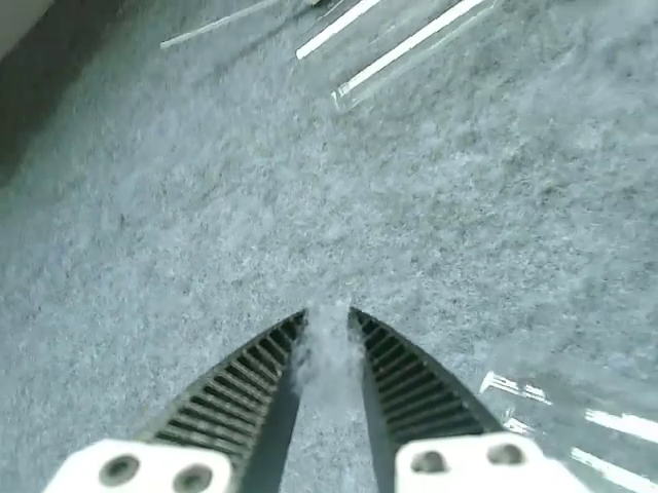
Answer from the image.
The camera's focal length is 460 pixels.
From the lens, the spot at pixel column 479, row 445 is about 3.0 in away.
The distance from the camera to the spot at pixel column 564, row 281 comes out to 6.6 in.
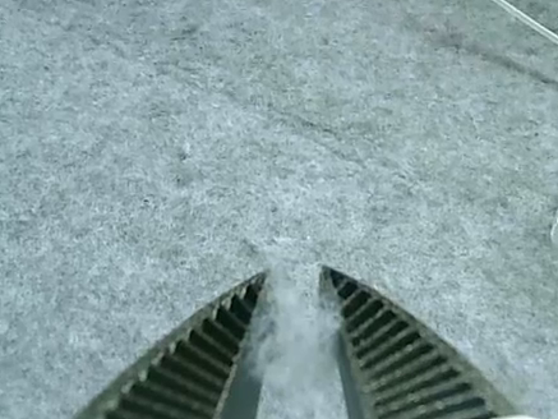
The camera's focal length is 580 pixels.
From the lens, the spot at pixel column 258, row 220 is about 8.6 in away.
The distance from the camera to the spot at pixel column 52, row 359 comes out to 7.7 in.
